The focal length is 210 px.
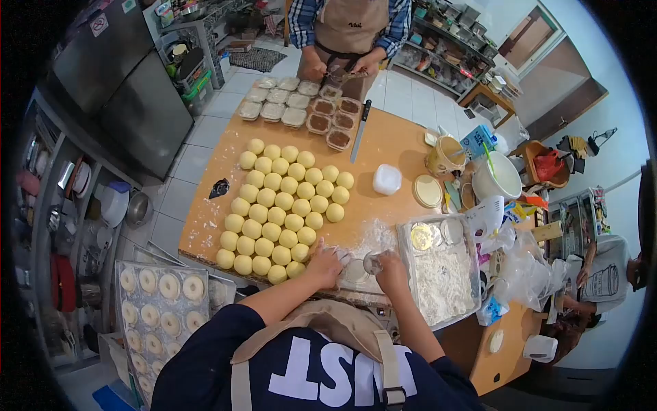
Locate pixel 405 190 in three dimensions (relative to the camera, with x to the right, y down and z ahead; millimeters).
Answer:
(248, -79, 696)

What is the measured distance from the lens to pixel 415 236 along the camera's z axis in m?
0.620

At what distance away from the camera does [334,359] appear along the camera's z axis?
0.208 metres

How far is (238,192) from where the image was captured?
1.916 ft

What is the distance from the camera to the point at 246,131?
2.123 feet

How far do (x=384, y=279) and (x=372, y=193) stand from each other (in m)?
0.309

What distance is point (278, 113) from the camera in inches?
25.17

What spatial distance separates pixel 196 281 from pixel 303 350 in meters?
0.430

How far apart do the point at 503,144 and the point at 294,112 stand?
0.825 meters

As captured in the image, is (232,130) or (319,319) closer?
(319,319)

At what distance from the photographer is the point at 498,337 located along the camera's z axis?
1.895 ft

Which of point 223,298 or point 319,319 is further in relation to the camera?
point 223,298

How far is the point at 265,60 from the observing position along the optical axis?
1618 mm

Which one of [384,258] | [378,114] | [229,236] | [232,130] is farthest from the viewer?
[378,114]

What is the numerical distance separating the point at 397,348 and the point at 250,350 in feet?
0.617

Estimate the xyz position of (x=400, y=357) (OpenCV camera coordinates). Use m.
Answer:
(0.085, 0.184, 0.213)

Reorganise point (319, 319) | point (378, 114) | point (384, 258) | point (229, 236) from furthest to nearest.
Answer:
point (378, 114) > point (229, 236) > point (384, 258) > point (319, 319)

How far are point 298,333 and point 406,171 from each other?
2.118 feet

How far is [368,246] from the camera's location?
0.624 metres

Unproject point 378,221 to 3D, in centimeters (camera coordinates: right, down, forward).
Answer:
(14.0, 2.5, 65.0)

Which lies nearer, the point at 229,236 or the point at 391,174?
the point at 229,236

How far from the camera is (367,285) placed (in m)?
0.585

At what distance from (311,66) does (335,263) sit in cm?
69.0
